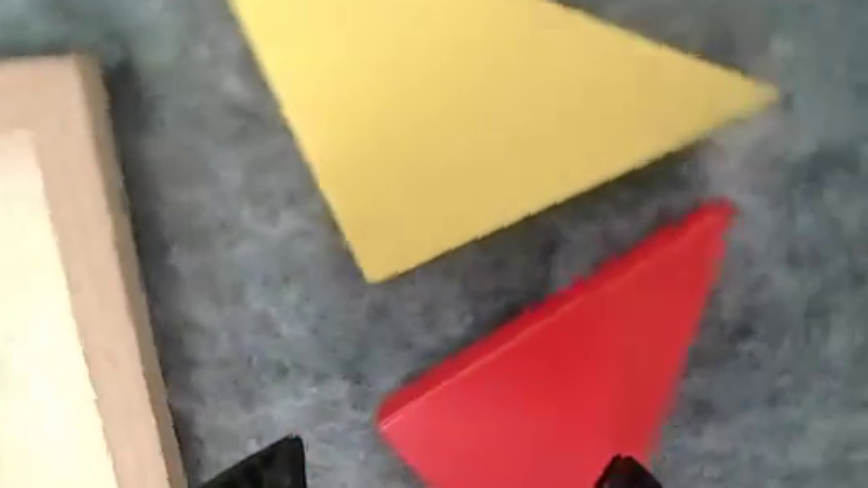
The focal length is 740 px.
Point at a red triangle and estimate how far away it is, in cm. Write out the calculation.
Pixel: (560, 414)
Endpoints: (455, 355), (659, 428)
Size in pixels = sqrt((659 - 455)^2 + (428 - 355)^2) = 217 px
True size ≈ 3.9 cm
Depth = focal length * true size / size in pixels = 740 * 3.9 / 217 = 13.3 cm
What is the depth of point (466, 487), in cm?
14.0
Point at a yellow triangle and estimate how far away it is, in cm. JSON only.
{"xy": [462, 99], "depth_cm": 11.6}
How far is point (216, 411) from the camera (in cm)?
14.4
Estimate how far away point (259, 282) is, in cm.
13.3
